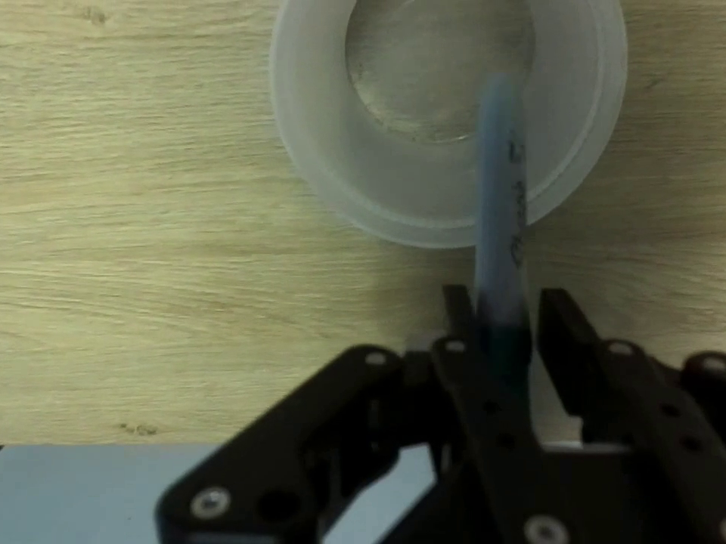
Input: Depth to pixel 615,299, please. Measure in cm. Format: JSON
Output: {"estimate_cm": 30.2}
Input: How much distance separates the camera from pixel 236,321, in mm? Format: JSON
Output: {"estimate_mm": 334}
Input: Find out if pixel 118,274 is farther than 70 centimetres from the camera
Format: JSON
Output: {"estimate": false}
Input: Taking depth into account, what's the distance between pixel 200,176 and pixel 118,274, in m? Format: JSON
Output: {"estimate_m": 0.082}
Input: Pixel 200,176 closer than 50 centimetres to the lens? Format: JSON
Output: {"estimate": true}
